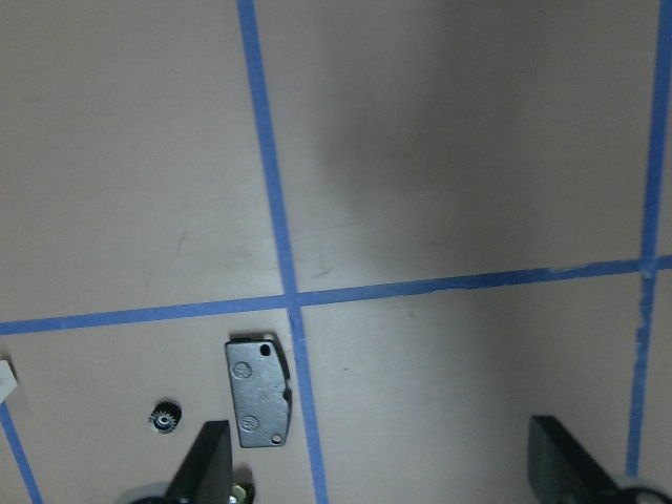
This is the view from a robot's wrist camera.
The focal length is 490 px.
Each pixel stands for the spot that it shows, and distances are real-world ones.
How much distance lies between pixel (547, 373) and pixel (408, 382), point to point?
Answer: 0.099 m
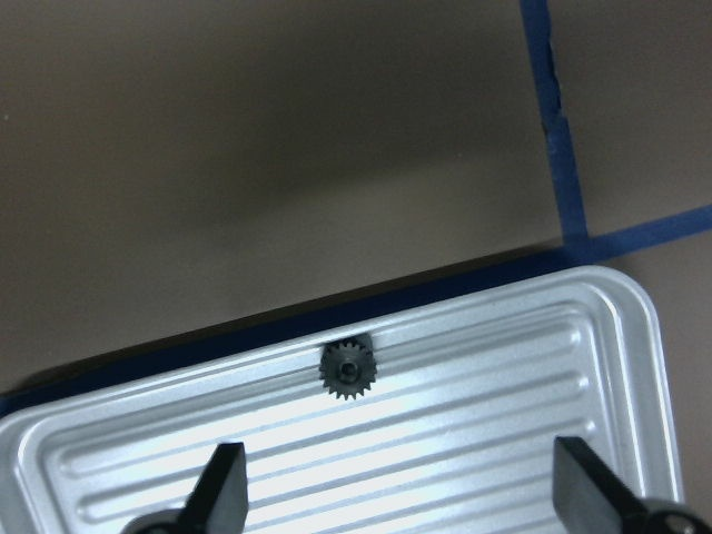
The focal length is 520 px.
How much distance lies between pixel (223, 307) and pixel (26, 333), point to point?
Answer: 0.075 m
